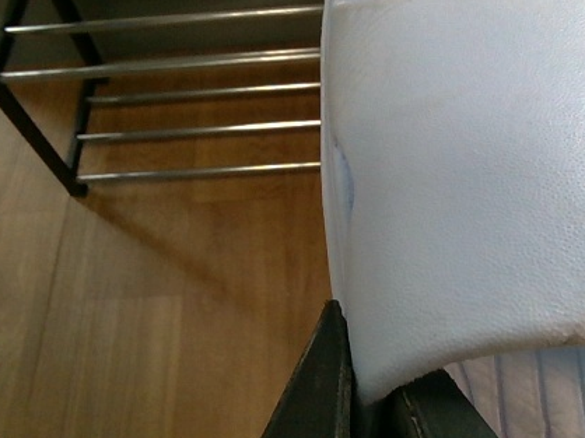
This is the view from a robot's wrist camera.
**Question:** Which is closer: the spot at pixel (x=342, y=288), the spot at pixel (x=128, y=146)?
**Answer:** the spot at pixel (x=342, y=288)

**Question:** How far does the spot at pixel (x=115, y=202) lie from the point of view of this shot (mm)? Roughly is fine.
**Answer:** 636mm

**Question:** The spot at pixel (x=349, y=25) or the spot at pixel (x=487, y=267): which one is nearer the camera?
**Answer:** the spot at pixel (x=487, y=267)

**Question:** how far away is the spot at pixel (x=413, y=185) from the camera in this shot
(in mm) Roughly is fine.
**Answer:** 80mm

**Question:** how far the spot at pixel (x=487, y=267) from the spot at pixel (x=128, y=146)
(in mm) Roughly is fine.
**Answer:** 651mm

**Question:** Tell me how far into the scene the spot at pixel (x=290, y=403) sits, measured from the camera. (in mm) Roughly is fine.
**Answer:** 72mm

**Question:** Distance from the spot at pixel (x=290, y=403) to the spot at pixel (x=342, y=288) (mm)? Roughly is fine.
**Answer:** 22mm

